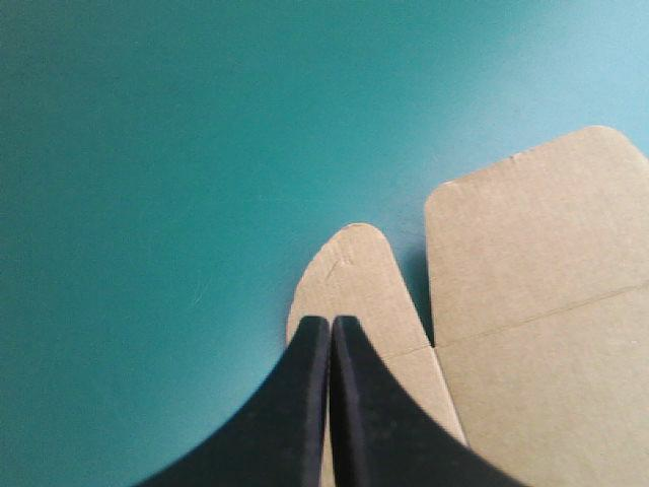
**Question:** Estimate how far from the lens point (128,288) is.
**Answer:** That's 36.6 centimetres.

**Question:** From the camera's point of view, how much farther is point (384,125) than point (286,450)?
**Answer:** The gap is 35.6 centimetres.

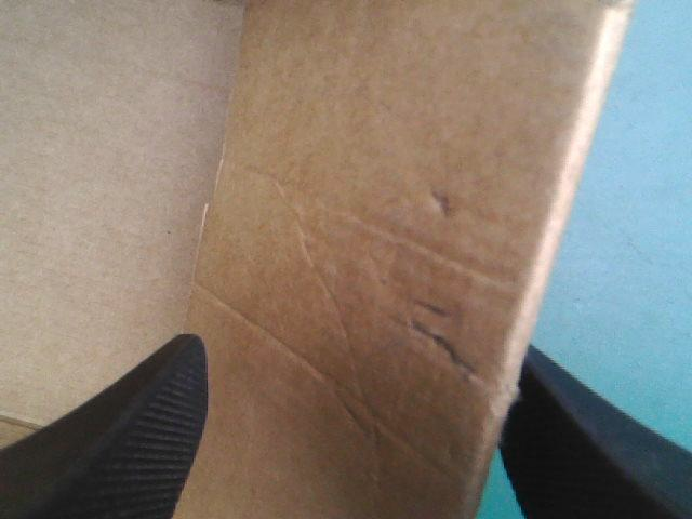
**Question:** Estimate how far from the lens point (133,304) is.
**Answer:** That's 19.9 centimetres.

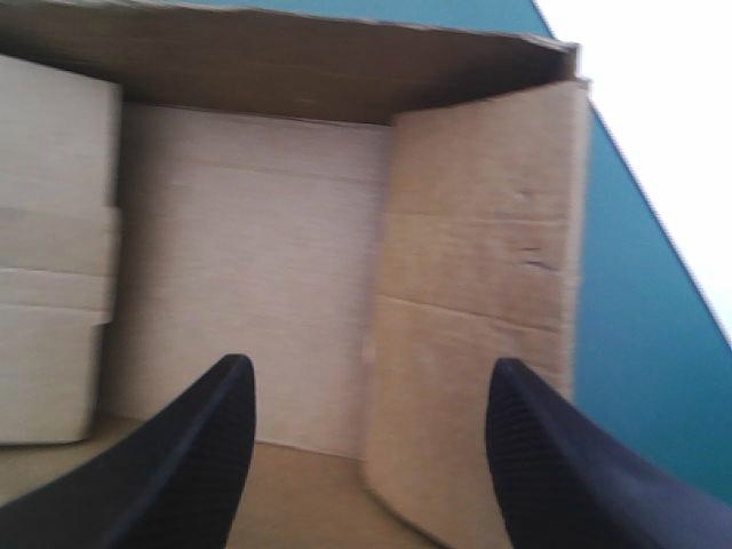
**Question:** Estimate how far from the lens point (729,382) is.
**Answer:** That's 28.5 centimetres.

